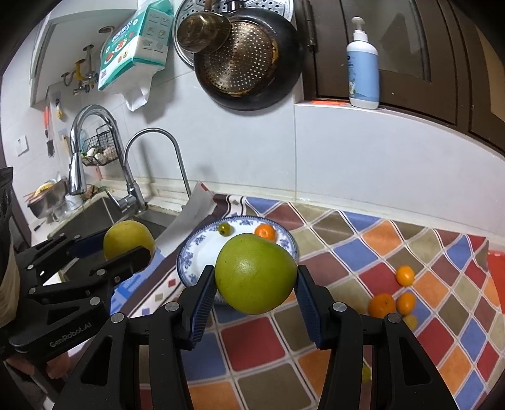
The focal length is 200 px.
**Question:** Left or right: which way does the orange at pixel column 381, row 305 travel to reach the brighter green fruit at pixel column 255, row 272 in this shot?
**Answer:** left

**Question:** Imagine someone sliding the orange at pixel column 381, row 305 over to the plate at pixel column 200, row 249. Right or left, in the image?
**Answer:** left

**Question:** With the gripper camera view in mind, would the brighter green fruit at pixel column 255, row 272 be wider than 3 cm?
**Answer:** yes

